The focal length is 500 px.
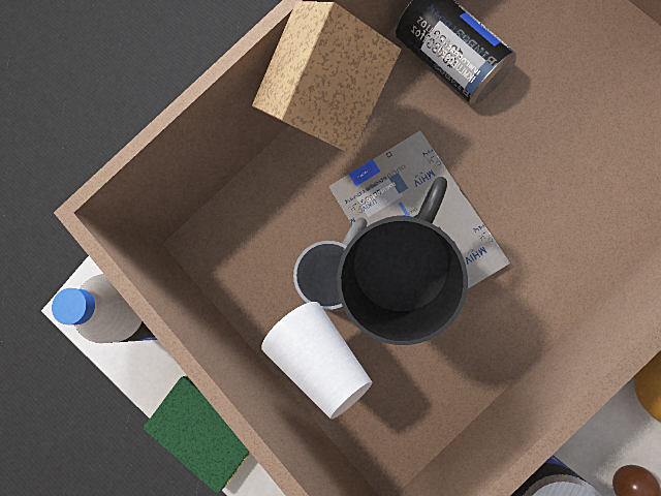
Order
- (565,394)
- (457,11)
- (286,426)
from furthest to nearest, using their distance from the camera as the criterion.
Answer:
(457,11)
(286,426)
(565,394)

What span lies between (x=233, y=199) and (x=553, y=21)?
41.8cm

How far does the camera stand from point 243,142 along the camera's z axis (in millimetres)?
537

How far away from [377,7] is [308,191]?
0.208 metres

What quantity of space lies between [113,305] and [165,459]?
854mm

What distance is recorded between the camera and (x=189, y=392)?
1.737ft

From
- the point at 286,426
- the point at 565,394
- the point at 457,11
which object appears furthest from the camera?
the point at 457,11

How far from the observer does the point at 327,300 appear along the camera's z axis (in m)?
0.546

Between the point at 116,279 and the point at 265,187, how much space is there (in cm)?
22.1

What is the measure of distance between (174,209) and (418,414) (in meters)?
0.339

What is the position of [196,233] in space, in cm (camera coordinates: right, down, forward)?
(-15.5, -1.7, 57.9)

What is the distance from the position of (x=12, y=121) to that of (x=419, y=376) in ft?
4.325

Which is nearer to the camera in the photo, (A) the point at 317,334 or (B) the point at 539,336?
(A) the point at 317,334

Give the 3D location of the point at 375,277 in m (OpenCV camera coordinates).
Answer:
(0.041, 0.027, 0.461)

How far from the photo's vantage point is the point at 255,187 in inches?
22.82

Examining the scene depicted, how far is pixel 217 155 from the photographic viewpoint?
51.8 centimetres

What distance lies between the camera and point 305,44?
1.276ft

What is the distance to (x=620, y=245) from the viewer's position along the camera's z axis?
1.719 feet

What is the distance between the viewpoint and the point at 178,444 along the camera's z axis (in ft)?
1.715

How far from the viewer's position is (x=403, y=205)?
0.543 meters

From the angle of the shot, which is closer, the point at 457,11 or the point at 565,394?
the point at 565,394

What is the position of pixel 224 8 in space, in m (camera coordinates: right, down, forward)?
(-0.276, -0.624, 1.304)
